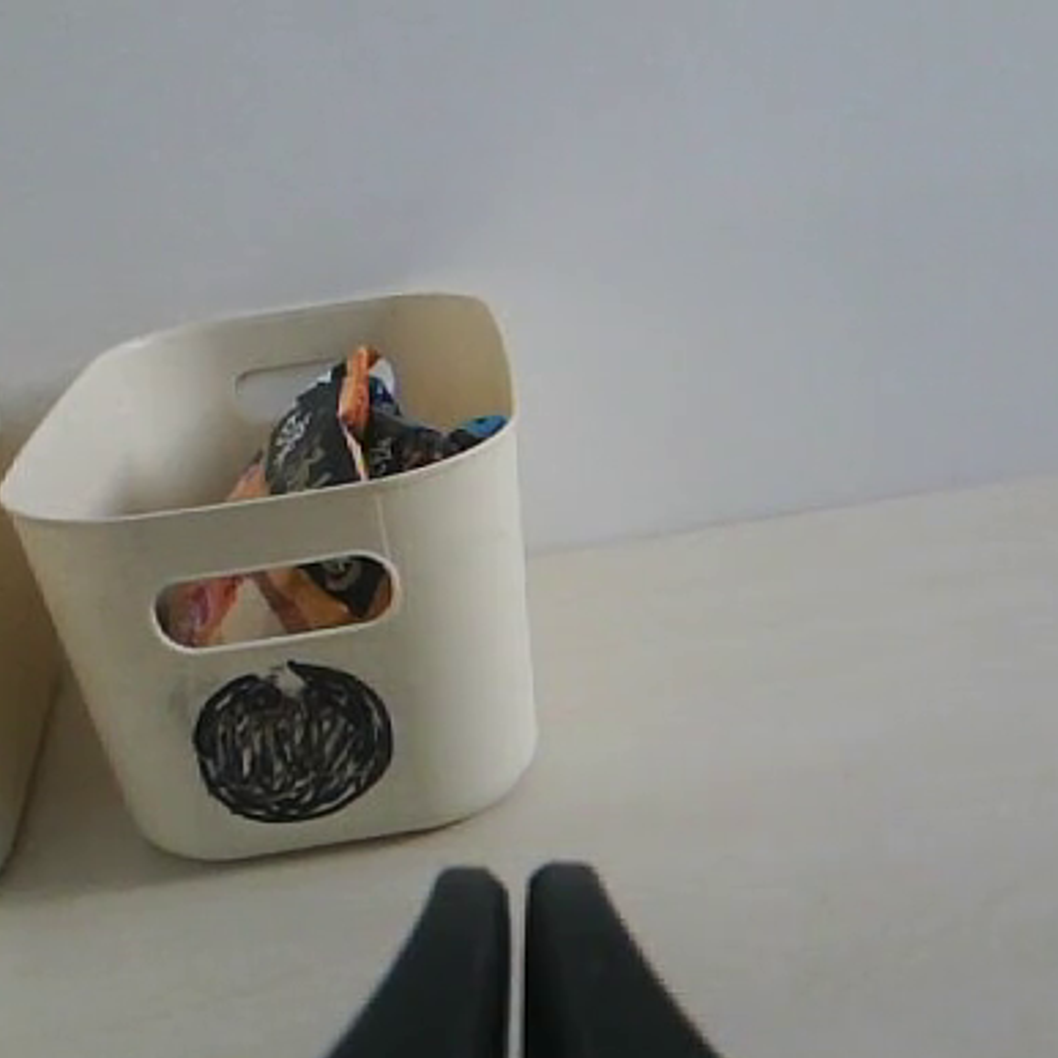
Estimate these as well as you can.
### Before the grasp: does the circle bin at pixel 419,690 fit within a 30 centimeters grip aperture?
yep

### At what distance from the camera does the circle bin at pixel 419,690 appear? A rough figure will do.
18 inches

